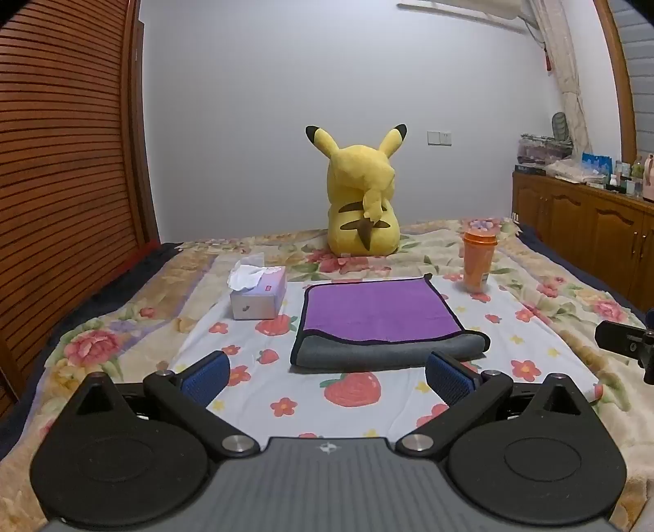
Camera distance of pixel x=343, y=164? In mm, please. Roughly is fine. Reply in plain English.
It's 843 mm away.

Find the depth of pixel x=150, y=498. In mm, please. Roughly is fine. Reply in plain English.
About 37 mm.

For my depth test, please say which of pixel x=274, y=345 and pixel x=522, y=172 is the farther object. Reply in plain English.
Pixel x=522, y=172 is the more distant one.

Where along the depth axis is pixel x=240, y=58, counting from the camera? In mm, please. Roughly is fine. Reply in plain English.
I'd estimate 1476 mm.

